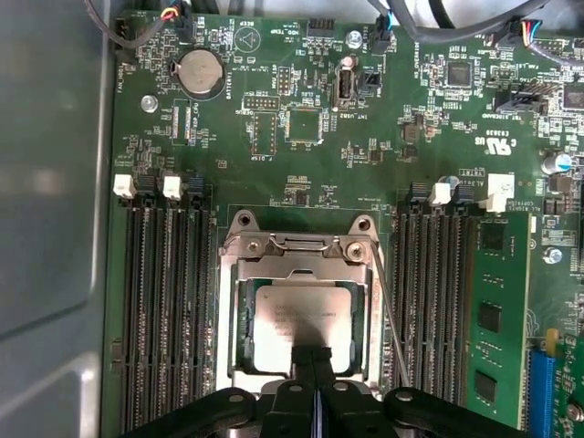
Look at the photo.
Give me the range from the camera to point <554, 250>. Measure in centimeters. A rough figure will do. 17 centimeters
Give me the range from the camera to point <383, 322>. Measure in centimeters. A rough figure will do. 17 centimeters
Give me the range from the camera to point <549, 275>. Measure in centimeters. A rough figure will do. 17 centimeters
Give me the range from the camera to point <235, 275>. Measure in centimeters. A rough figure will do. 17 centimeters
Give me the range from the camera to point <51, 100>. Measure in centimeters. A rough figure will do. 13 centimeters
Give me the range from the camera to point <231, 353>. Measure in centimeters. A rough figure will do. 17 centimeters
How much distance separates the camera from point <89, 116> (centimeters)? A rough figure will do. 15 centimeters
How far is point <383, 322> from point <89, 116> (centimeters)? A rough figure will do. 16 centimeters
